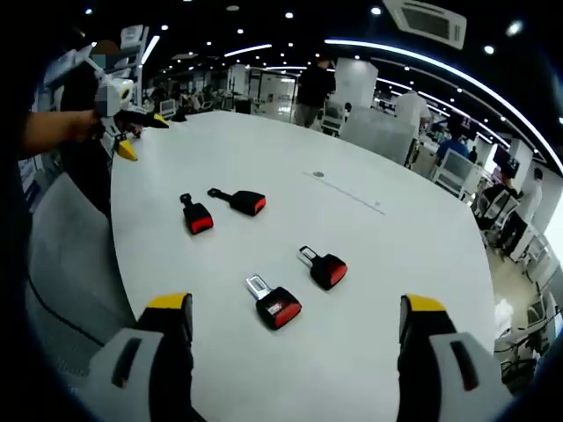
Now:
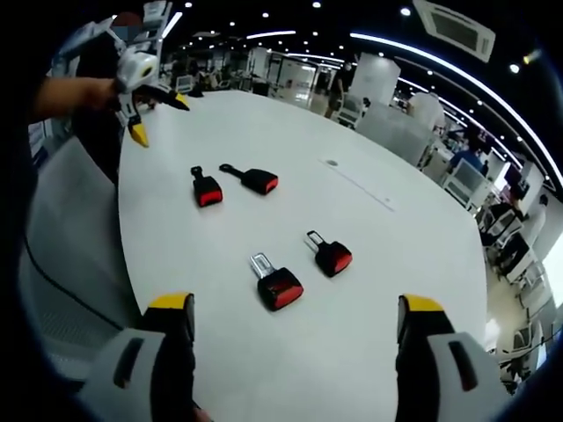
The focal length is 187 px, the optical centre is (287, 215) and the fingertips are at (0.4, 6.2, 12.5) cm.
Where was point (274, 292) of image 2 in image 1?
[273, 311]
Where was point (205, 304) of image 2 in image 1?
[206, 329]
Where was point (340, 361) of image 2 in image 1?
[346, 370]
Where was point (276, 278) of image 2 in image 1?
[273, 297]
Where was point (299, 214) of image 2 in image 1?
[289, 230]
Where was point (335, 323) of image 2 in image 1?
[337, 334]
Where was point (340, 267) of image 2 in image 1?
[336, 279]
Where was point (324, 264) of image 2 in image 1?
[319, 278]
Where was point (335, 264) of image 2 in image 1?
[330, 276]
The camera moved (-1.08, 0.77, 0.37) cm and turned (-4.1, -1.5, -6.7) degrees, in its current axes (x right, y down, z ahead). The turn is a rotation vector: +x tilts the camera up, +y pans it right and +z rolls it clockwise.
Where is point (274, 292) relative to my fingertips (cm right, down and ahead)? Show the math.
Match in image 1: (273, 311)
Lens distortion: small
With the camera's turn undone = (273, 311) rotated by (4.1, 1.5, 6.7) degrees = (268, 293)
Parallax in x = 268 - 274 = -6 px, too small to triangulate
Depth ~ 22.0 cm
Right of the camera ~ -1.6 cm
Down from the camera ~ 9.7 cm
Offset = (right, down, depth) - fingertips = (-1.6, 9.7, 22.0) - (0.4, 6.2, 12.5) = (-2.0, 3.5, 9.5) cm
Would the fingertips close on that exact spot? no
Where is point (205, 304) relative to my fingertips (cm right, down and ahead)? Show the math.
Match in image 1: (206, 329)
Lens distortion: too large to triangulate
Depth ~ 20.7 cm
Right of the camera ~ -10.7 cm
Down from the camera ~ 11.7 cm
Offset = (right, down, depth) - fingertips = (-10.7, 11.7, 20.7) - (0.4, 6.2, 12.5) = (-11.1, 5.5, 8.2) cm
Would the fingertips close on that exact spot? no
